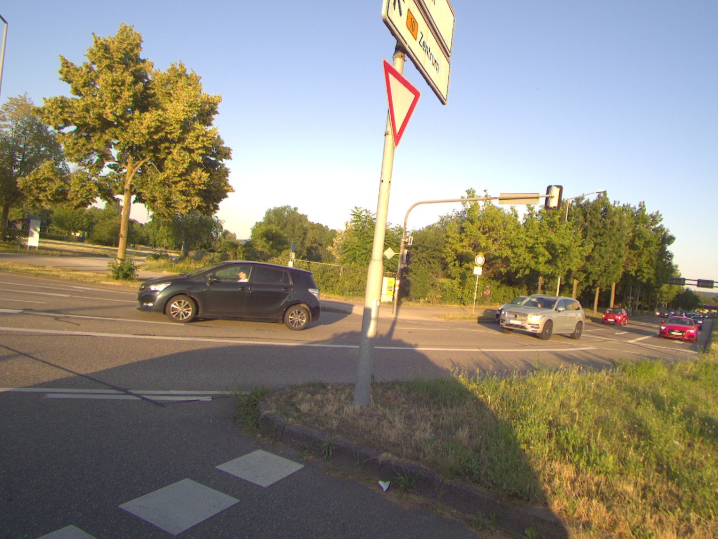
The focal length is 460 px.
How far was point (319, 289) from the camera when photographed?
12.5 metres

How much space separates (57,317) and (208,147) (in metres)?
11.8

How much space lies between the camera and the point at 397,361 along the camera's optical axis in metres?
9.00

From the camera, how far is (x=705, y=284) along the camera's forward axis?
70604 mm

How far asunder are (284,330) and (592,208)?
3493 centimetres

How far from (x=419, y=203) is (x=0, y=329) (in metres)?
16.9

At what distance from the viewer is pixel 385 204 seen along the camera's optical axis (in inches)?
190

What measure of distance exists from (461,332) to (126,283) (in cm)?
1426

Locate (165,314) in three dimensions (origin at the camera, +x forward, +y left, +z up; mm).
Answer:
(10944, 4429, -1007)

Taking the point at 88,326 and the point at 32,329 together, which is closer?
the point at 32,329

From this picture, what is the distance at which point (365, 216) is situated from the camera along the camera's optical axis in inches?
1298

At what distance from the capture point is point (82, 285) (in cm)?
1851

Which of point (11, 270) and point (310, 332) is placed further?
point (11, 270)

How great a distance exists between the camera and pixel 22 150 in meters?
27.7

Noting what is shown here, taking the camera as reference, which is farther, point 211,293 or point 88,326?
point 211,293

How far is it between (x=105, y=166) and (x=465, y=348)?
18.0 m

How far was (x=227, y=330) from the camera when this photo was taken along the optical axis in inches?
425

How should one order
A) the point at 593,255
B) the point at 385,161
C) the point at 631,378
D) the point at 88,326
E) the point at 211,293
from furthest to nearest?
the point at 593,255 → the point at 211,293 → the point at 88,326 → the point at 631,378 → the point at 385,161

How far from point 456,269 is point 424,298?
3.34 meters

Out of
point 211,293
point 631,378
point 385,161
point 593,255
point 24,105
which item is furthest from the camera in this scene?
point 593,255

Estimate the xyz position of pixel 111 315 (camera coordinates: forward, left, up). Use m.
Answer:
(11.16, 5.72, -1.02)

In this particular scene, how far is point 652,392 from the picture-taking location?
669 centimetres

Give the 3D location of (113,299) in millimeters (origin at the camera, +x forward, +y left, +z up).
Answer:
(14651, 7450, -892)
